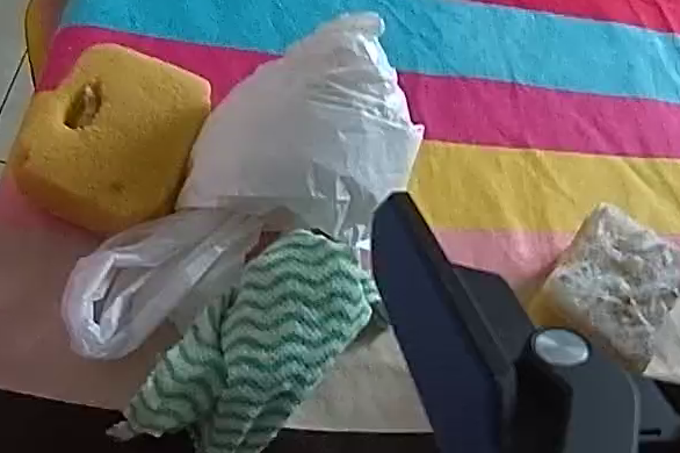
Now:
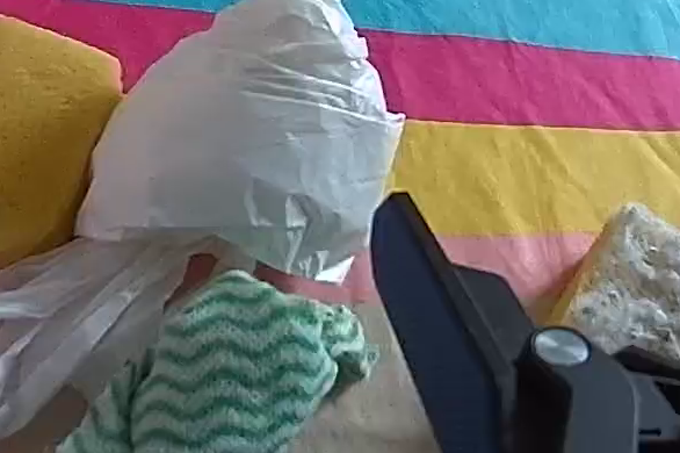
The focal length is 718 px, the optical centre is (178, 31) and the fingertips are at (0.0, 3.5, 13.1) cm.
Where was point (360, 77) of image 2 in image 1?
[391, 94]
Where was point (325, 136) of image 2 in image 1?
[365, 135]
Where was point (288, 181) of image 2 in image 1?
[338, 166]
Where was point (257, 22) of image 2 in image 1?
[317, 52]
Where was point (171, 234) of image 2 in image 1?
[252, 203]
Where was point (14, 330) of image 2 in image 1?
[131, 275]
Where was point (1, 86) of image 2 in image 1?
[121, 97]
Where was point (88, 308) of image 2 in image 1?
[188, 258]
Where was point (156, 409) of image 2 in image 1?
[241, 323]
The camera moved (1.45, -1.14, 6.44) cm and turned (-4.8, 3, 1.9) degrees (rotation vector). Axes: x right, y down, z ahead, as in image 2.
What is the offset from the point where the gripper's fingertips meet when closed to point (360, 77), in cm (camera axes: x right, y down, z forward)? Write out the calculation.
Match in image 1: (391, 94)
Lens distortion: small
With the camera's turn undone = (391, 94) rotated by (4.8, -3, -1.9) degrees = (351, 27)
Parallax in y = 27 − 77 = -50 px
Pixels from centre = 27 − 31 = -4 px
Depth = (focal length × move down − pixels from centre × move ahead) / parallax = (718 × (-1.14) − (-4) × 6.44) / (-50) = (-818.52 − (-25.76)) / (-50) = -792.76 / (-50) = 15.9 cm
Right of the camera = (x − centre x) × depth / focal length = (360 − 178) × 15.9 / 718 = 4.0 cm
Down from the camera = (y − centre y) × depth / focal length = (77 − 31) × 15.9 / 718 = 1.0 cm
From the fingertips = (right, down, depth) − fingertips = (4.0, 1.0, 15.9) − (0.0, 3.5, 13.1) = (4.0, -2.5, 2.8) cm
Between the fingers? no
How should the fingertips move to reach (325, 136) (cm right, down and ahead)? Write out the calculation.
Match in image 1: (365, 135)
Lens distortion: small
With the camera's turn undone = (365, 135) rotated by (4.8, -3, -1.9) degrees = (326, 68)
Parallax in y = 68 − 136 = -68 px
Pixels from centre = 68 − 31 = 37 px
Depth = (focal length × move down − pixels from centre × move ahead) / parallax = (718 × (-1.14) − 37 × 6.44) / (-68) = (-818.52 − 238.28) / (-68) = -1056.8 / (-68) = 15.5 cm
Right of the camera = (x − centre x) × depth / focal length = (325 − 178) × 15.5 / 718 = 3.2 cm
Down from the camera = (y − centre y) × depth / focal length = (136 − 31) × 15.5 / 718 = 2.3 cm
From the fingertips = (right, down, depth) − fingertips = (3.2, 2.3, 15.5) − (0.0, 3.5, 13.1) = (3.2, -1.2, 2.4) cm
Between the fingers? no
